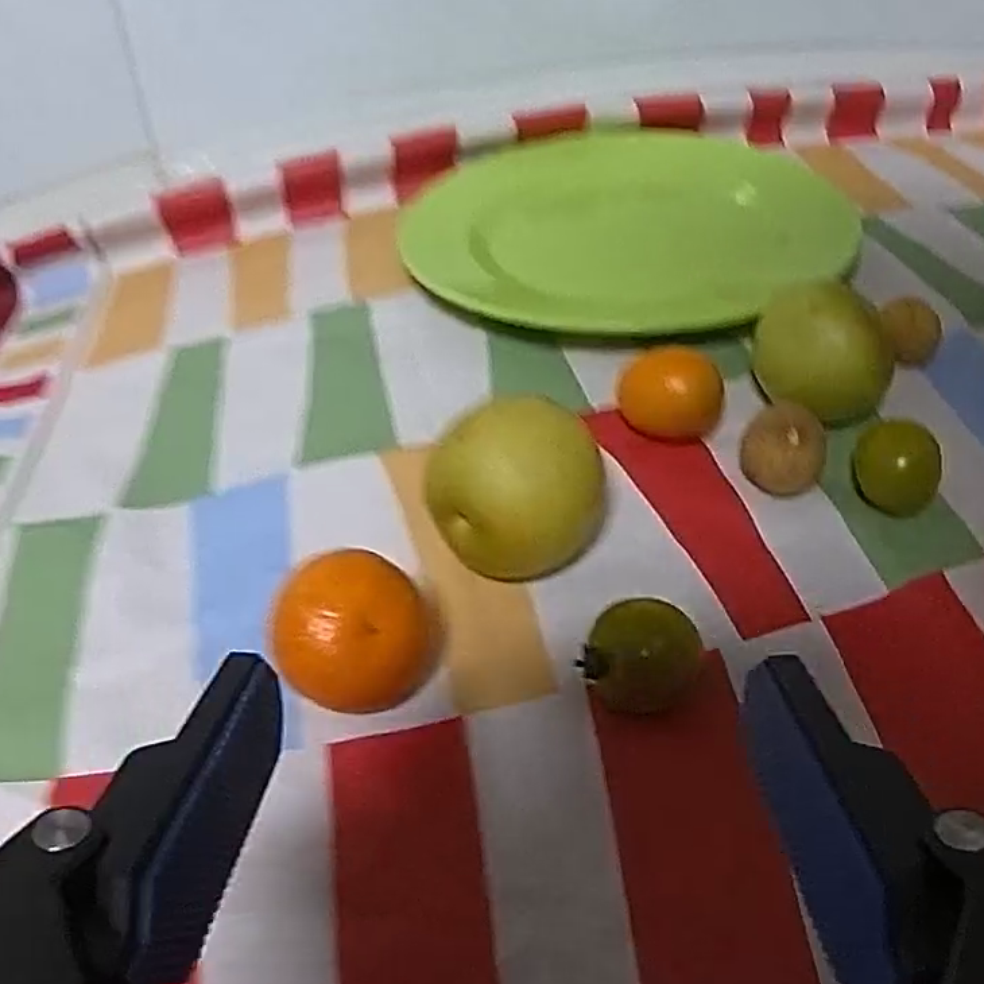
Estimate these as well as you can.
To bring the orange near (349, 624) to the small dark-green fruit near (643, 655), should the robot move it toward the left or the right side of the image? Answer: right
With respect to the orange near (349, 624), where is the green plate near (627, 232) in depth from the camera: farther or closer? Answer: farther
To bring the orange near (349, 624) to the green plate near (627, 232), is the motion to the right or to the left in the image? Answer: right
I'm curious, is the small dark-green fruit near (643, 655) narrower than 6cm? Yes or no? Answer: yes
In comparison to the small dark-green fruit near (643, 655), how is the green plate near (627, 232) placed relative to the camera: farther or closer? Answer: farther
